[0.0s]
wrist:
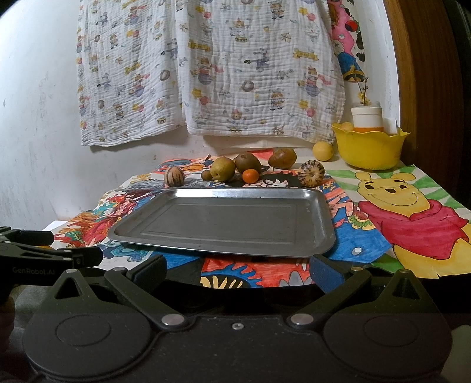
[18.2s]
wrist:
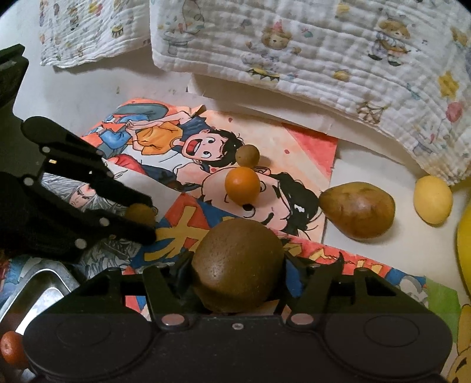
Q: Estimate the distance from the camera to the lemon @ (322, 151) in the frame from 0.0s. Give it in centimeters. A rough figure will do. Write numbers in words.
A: Fifty-six centimetres
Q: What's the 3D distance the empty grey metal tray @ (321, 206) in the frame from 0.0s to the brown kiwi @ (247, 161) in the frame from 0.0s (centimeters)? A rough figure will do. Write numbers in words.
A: Twenty-two centimetres
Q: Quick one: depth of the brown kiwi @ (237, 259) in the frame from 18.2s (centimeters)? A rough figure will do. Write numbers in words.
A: Twelve centimetres
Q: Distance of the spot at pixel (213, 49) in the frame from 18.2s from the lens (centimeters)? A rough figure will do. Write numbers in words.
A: Nineteen centimetres
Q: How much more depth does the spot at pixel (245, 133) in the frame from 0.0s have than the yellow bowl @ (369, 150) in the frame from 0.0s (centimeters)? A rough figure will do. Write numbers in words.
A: Nineteen centimetres
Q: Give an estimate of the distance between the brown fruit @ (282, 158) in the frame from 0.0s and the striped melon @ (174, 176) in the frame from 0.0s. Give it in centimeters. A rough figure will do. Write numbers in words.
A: Twenty-six centimetres
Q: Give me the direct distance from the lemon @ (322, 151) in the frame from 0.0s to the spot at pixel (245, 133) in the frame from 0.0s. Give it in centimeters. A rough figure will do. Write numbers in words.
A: Twenty-three centimetres
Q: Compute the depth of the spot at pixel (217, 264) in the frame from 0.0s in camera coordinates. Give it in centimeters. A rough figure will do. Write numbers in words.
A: Twenty-three centimetres
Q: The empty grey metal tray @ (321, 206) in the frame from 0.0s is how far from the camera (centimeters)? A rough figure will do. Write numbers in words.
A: Thirty centimetres
